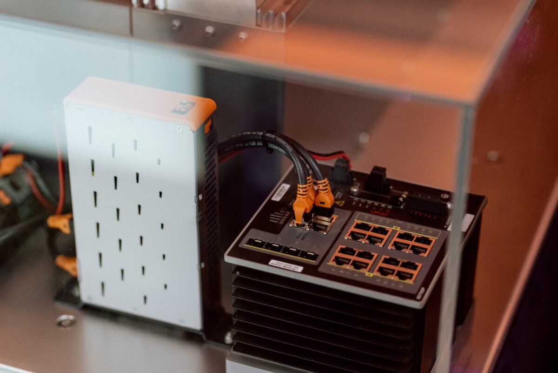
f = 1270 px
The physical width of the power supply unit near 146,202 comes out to 10.9 centimeters.
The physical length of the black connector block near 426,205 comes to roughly 3.0 centimeters.
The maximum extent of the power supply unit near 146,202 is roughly 18.4 centimeters.
